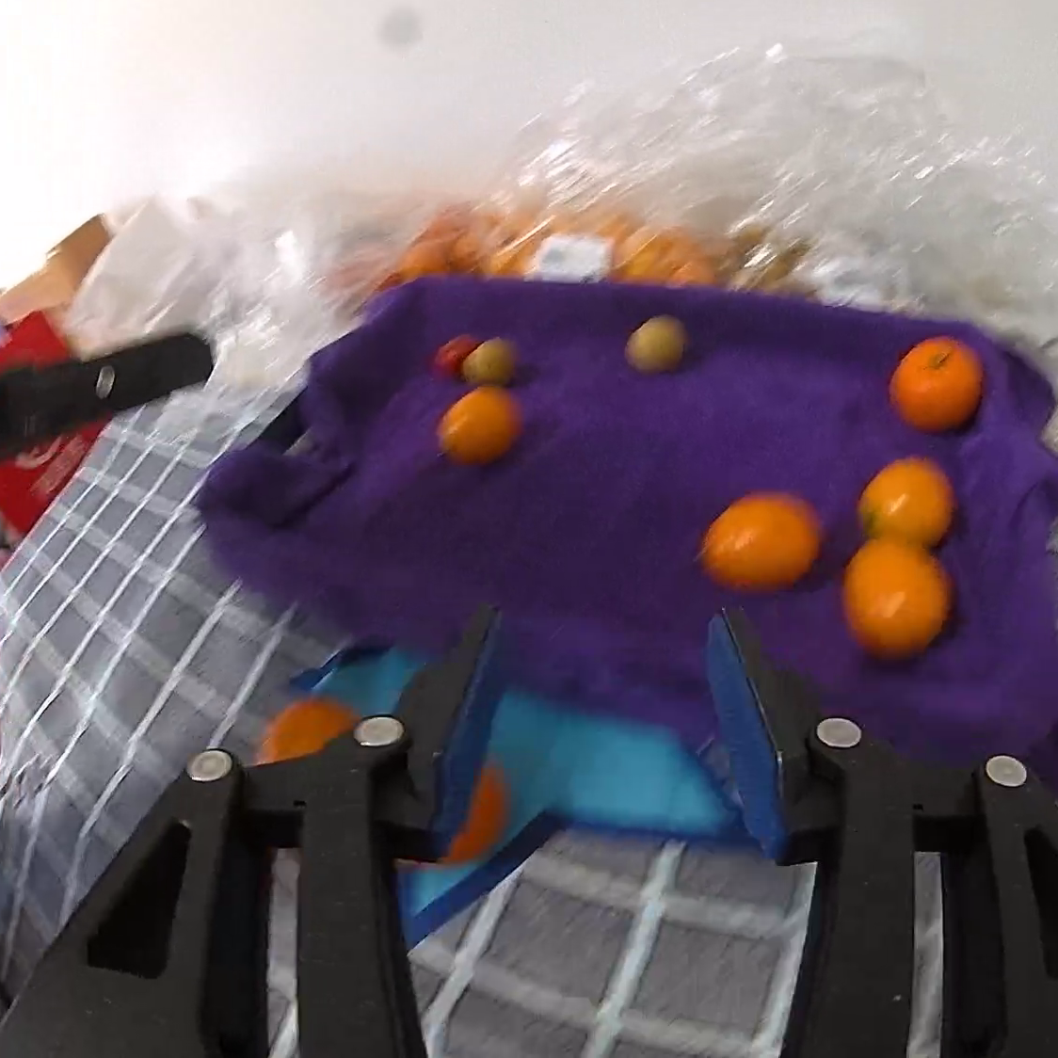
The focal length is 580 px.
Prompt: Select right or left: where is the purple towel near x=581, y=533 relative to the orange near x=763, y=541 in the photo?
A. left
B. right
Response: A.

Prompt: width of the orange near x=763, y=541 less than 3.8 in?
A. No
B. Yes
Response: B.

